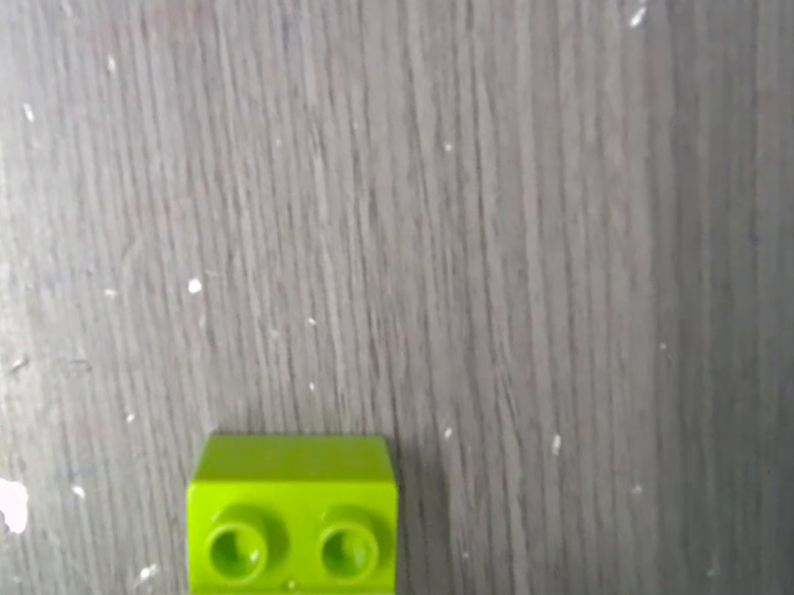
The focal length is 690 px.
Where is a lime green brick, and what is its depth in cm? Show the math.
Position in the image: (289, 504)
Opposite edges: (187, 514), (396, 514)
Size in the image = 396 − 187 = 209 px
True size ≈ 3.0 cm
Distance from the camera = focal length × true size / size in the image = 690 × 3.0 / 209 = 9.9 cm
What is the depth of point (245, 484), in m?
0.097
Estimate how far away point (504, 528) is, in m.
0.123
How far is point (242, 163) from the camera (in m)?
0.113
